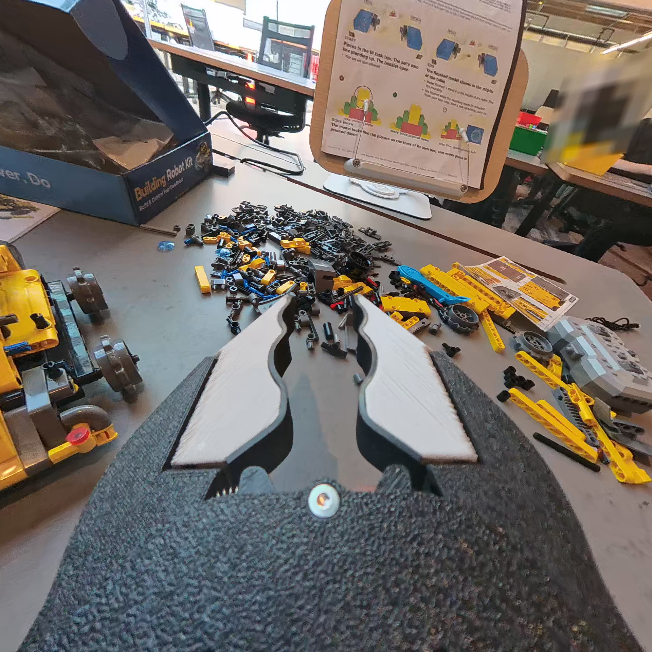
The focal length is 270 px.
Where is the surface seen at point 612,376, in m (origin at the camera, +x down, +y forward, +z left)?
(0.044, 0.242, -0.253)

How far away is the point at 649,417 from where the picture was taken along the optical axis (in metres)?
0.26

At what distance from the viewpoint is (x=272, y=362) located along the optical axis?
0.09 metres

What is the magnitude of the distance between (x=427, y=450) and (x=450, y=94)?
0.57 meters

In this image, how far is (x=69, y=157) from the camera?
0.28 metres

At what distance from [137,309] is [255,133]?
2.69 meters

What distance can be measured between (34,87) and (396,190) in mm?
565

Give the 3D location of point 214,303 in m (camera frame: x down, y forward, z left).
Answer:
(-0.021, 0.255, 0.104)

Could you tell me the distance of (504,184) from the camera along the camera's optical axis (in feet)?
5.20

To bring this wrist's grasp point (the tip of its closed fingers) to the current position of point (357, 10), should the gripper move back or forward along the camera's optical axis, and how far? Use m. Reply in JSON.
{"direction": "forward", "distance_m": 0.234}

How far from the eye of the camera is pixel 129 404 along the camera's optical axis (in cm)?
17.4

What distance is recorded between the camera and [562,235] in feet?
9.21

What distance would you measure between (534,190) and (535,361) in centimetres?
414.7

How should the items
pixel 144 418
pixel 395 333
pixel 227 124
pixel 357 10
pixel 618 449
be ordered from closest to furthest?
1. pixel 395 333
2. pixel 144 418
3. pixel 618 449
4. pixel 357 10
5. pixel 227 124

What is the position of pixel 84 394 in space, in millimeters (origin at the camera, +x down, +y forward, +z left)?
(39, 157, 139)

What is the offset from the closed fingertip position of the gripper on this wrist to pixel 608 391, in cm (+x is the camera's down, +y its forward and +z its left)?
(7.2, 9.0, -25.1)

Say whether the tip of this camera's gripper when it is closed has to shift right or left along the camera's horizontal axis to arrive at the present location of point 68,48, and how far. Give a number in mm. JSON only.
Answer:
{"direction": "left", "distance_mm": 250}

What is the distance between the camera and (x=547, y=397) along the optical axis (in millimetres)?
254

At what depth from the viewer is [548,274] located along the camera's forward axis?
470mm

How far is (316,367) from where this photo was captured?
0.741 ft

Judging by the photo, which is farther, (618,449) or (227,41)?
(227,41)

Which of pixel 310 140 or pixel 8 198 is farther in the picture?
pixel 310 140

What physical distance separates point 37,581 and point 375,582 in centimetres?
16.4

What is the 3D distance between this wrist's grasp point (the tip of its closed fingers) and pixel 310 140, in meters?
0.39

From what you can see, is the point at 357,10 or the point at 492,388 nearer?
the point at 492,388

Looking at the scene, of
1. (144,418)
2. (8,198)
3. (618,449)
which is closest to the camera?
(144,418)

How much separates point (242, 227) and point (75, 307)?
0.20 meters
